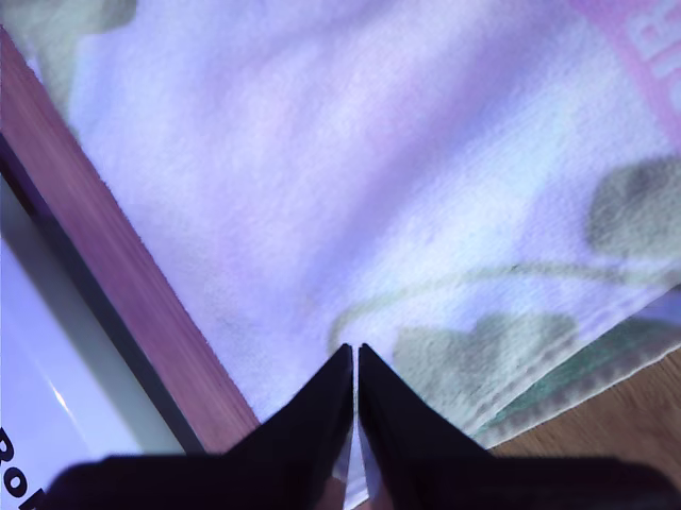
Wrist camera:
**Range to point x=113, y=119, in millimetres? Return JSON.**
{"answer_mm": 194}

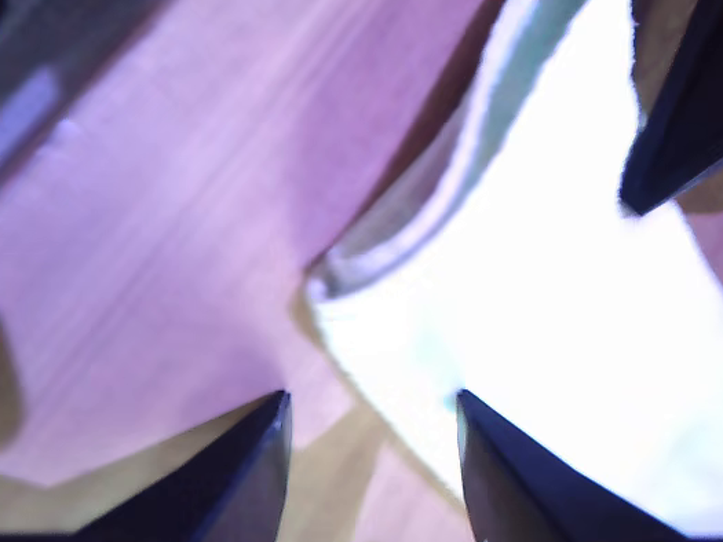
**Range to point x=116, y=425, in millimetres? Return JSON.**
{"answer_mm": 113}

